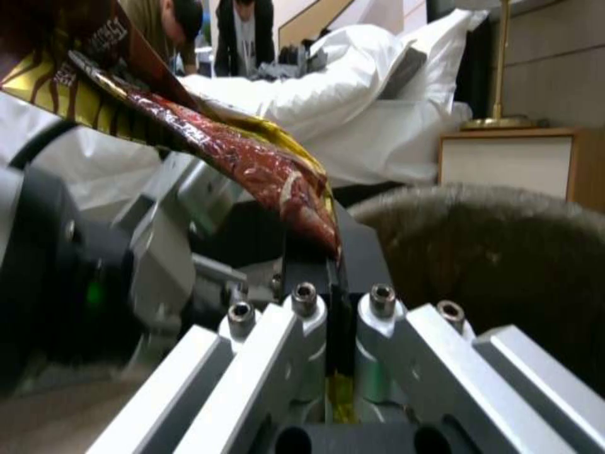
Measured from the camera, pixel column 529, row 113 is 1080 millimeters away.
The vector from pixel column 532, row 82 to pixel column 529, row 113 has a length of 78 millimeters.
Measured from the camera, the closer of pixel column 339, row 66 and pixel column 532, row 82 is pixel column 339, row 66.
Pixel column 417, row 58 sits 1118 millimeters from the camera.
Relative to the camera, pixel column 498, row 167 sits at a depth of 903 millimeters.
